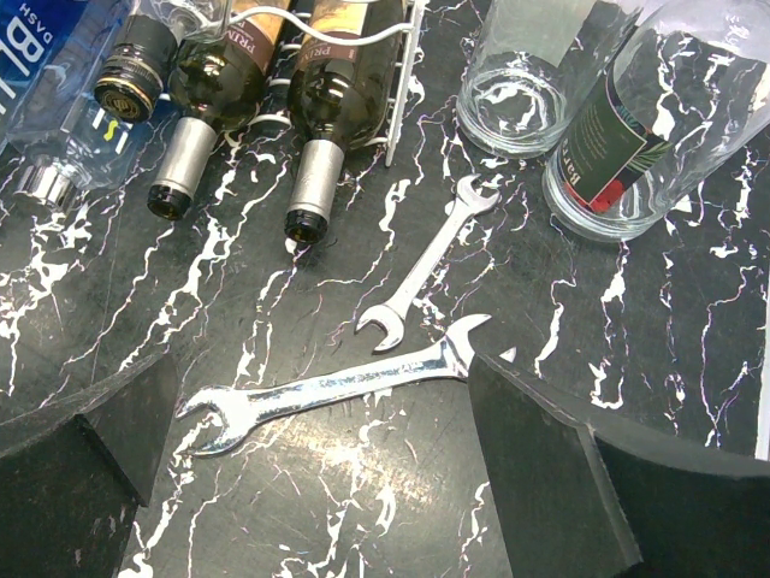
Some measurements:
(1) Which side of the wine bottle at (x=220, y=69) do I nudge, left or right, so it ends up closer to the middle of the image?
Solution: left
(2) Which way should the camera turn, right or left, for the wine bottle at (x=220, y=69) to still be visible after whatever is at the centre of the current view has left the frame?
Solution: left
